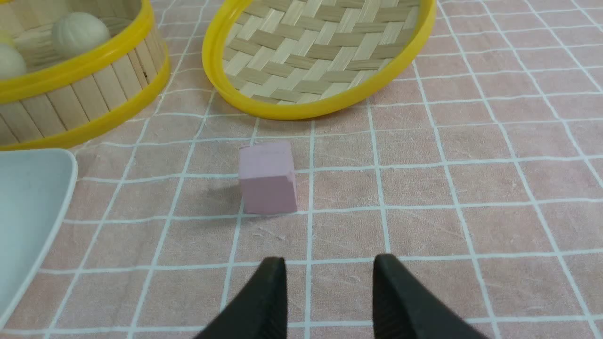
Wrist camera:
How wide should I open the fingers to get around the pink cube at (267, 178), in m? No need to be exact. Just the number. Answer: 0.03
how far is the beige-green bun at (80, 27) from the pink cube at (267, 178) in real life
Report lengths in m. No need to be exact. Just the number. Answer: 0.26
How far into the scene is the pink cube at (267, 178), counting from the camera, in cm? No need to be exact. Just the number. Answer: 27
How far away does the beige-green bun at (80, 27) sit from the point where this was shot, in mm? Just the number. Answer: 392
